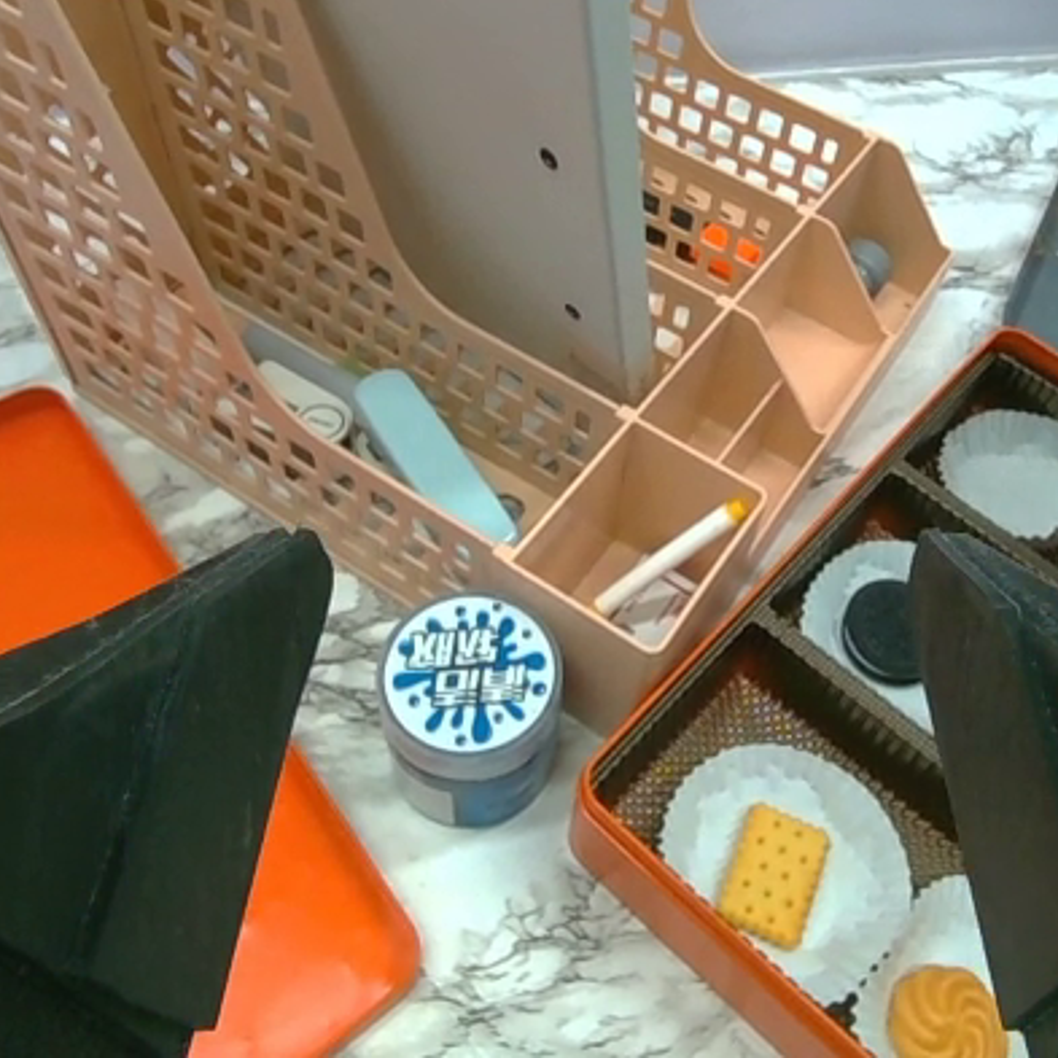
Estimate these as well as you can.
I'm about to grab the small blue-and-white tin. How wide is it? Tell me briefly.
That'd be about 6.1 cm.

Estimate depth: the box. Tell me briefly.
I'd say 39.5 cm.

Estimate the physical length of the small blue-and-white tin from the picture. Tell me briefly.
8.8 cm.

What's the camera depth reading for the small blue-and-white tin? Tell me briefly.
It's 36.3 cm away.

